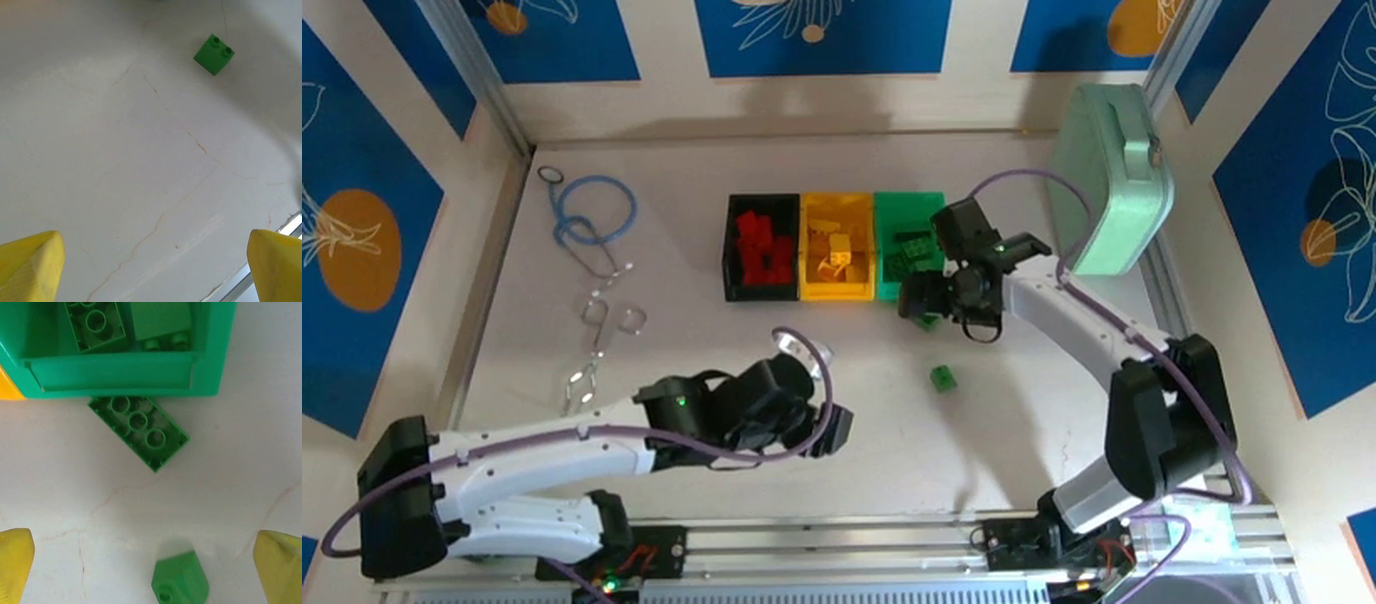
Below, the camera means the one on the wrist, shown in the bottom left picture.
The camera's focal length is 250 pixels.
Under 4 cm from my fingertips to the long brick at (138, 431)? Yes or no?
no
